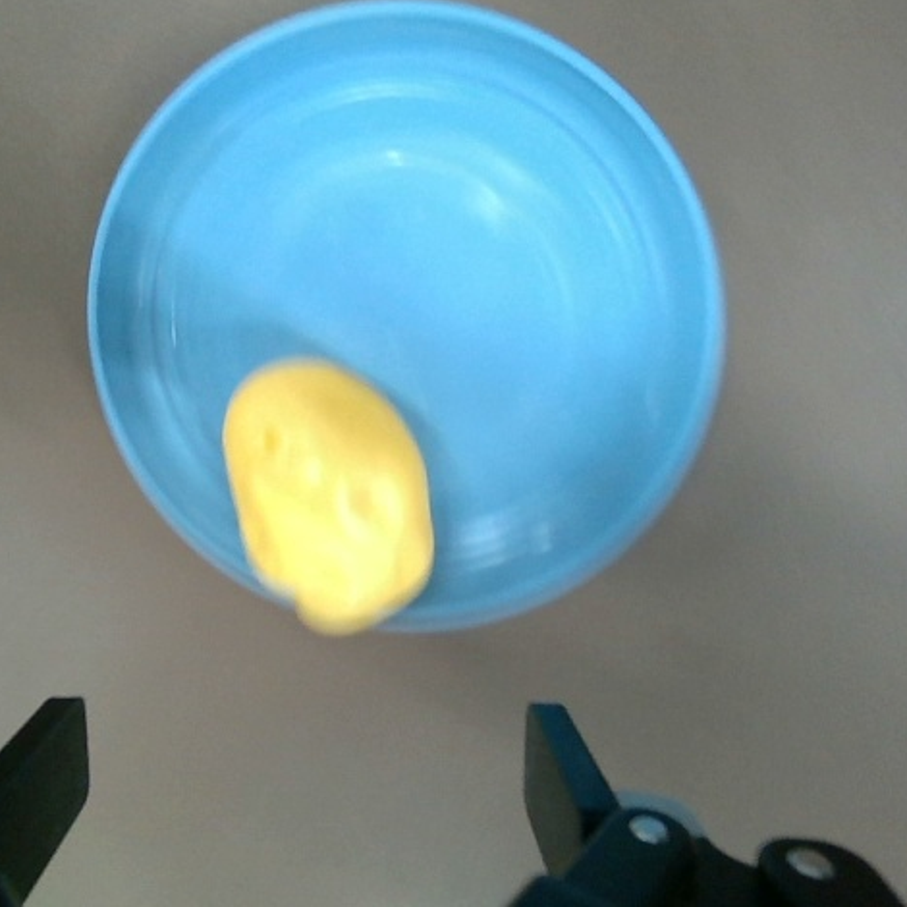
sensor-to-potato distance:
22.8cm
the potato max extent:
9.2cm
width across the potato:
6.1cm
